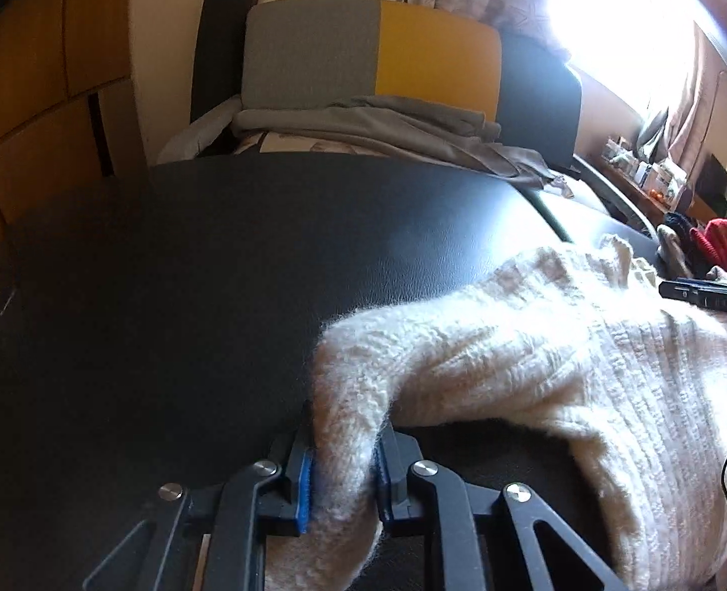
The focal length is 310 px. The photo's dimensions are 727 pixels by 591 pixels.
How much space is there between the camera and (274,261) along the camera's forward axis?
220 millimetres

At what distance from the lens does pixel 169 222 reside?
0.815 feet

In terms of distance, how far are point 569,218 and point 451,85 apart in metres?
0.614

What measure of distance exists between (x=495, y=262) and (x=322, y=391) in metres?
0.216

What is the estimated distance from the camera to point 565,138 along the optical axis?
82.1 cm

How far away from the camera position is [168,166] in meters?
0.344

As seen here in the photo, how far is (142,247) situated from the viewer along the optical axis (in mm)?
220

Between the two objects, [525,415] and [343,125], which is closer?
[525,415]

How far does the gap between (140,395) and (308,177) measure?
27.6 centimetres

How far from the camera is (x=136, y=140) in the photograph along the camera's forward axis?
2.729ft

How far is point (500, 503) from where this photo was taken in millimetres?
61

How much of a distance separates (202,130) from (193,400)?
23.88 inches

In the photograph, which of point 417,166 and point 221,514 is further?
point 417,166

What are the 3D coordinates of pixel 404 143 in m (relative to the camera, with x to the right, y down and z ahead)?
(0.095, -0.343, 0.632)

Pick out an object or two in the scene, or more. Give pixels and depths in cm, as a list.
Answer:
- black padded table [199,276]: 20.2 cm
- cream knit sweater [525,368]: 12.6 cm

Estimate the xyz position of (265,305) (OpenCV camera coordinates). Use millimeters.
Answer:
(-63, 6, 191)

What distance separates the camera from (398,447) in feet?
0.282

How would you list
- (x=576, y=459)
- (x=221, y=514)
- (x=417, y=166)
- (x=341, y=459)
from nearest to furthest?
(x=221, y=514) < (x=341, y=459) < (x=576, y=459) < (x=417, y=166)
